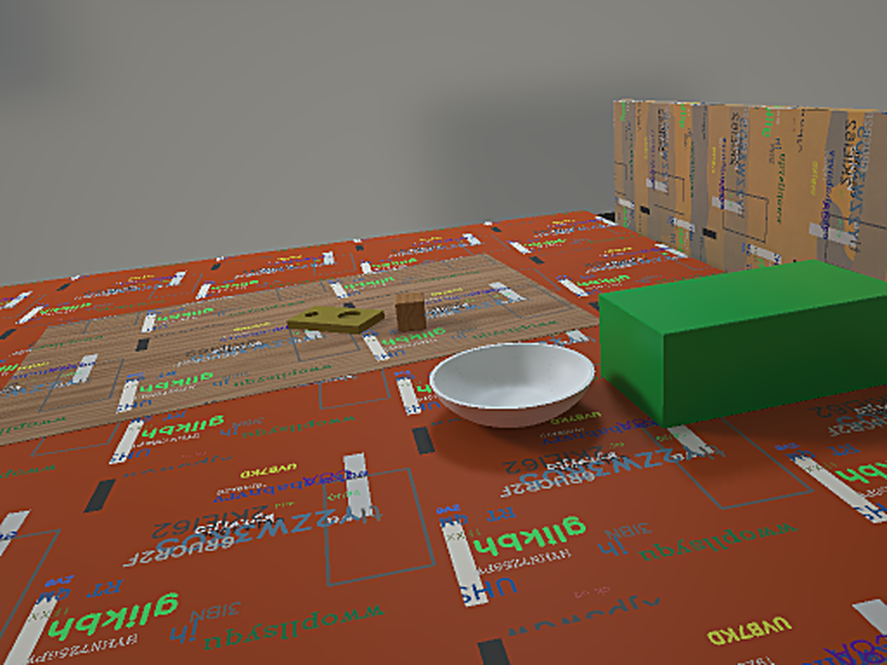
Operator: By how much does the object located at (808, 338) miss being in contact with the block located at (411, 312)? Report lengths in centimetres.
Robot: 21 cm
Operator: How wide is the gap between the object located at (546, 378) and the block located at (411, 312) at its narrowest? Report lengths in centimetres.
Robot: 15 cm
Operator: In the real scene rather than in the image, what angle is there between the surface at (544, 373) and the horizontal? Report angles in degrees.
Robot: 42°
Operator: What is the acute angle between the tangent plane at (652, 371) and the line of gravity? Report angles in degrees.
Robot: 0°
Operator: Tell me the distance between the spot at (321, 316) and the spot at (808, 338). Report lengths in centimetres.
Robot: 48 cm
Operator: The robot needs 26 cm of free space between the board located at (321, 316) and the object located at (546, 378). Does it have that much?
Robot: No
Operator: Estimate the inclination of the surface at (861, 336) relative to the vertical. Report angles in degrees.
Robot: 0°
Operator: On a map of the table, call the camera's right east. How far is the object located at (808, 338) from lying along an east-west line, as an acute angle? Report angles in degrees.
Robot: 13°
